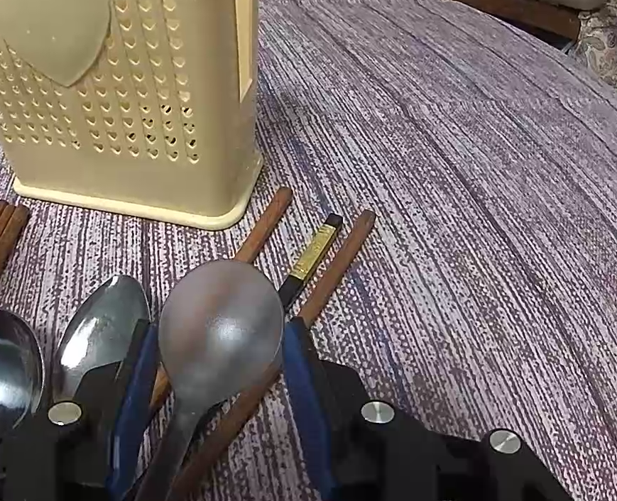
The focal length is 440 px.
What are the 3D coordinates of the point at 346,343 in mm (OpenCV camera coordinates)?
(15, 34, 156)

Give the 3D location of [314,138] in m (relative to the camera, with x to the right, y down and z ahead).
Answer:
(0.005, -0.063, 0.242)

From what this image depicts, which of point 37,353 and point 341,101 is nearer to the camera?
point 37,353

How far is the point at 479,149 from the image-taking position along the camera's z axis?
248 millimetres

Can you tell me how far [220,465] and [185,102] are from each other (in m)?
0.12

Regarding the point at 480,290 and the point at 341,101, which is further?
the point at 341,101

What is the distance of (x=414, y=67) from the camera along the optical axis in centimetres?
32.1

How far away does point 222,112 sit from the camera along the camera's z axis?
0.500 feet

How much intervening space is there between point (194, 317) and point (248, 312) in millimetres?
15

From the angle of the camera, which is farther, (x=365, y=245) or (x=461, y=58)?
(x=461, y=58)

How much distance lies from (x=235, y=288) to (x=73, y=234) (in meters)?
0.11

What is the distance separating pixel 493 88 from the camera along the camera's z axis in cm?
31.0

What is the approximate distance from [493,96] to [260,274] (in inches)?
10.38

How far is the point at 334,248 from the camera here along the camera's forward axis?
0.614ft

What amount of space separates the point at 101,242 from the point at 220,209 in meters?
0.06

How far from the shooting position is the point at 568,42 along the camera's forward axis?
58.6 cm

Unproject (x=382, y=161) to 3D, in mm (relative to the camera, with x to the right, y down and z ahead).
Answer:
(41, -47, 231)

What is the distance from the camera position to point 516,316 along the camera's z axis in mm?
168

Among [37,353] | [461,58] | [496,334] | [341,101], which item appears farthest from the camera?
[461,58]

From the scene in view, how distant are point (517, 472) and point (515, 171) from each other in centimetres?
20.9

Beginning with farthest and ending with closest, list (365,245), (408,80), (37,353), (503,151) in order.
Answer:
1. (408,80)
2. (503,151)
3. (365,245)
4. (37,353)

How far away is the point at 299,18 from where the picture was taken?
1.281 feet

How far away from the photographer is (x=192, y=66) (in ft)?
0.44
